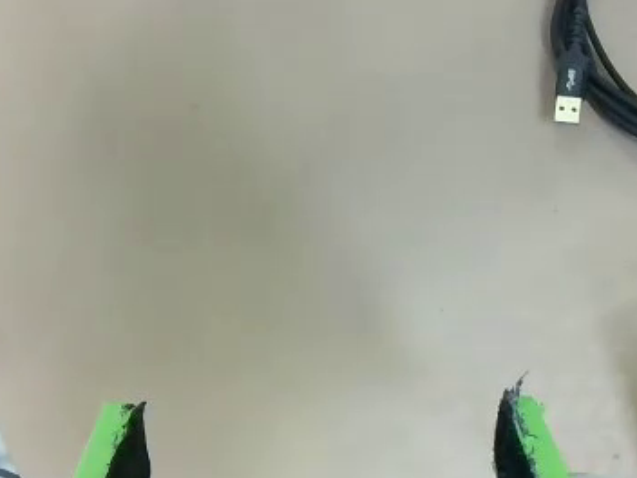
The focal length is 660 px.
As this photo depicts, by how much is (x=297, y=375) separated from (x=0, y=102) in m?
0.199

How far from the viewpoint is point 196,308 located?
29.6 cm

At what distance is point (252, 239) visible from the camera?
0.976ft

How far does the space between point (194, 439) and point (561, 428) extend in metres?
0.178

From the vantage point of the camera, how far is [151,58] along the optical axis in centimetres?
30.0

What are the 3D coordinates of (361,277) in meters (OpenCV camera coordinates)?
(0.019, 0.018, 0.298)

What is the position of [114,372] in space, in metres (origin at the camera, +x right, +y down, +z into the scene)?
(-0.096, 0.063, 0.293)

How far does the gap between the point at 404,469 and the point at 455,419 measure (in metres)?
0.034

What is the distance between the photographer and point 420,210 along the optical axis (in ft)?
0.985

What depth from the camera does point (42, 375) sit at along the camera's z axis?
292mm

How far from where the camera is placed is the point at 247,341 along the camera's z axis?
0.296 metres

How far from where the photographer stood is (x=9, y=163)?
11.66 inches

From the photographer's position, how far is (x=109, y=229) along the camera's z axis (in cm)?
29.6

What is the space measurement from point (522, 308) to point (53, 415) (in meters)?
0.231

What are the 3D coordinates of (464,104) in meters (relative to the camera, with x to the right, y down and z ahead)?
(0.070, -0.064, 0.303)

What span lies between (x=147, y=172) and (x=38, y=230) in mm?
61

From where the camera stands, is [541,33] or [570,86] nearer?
[570,86]

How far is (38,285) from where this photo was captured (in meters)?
0.294

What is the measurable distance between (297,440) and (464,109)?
0.175m
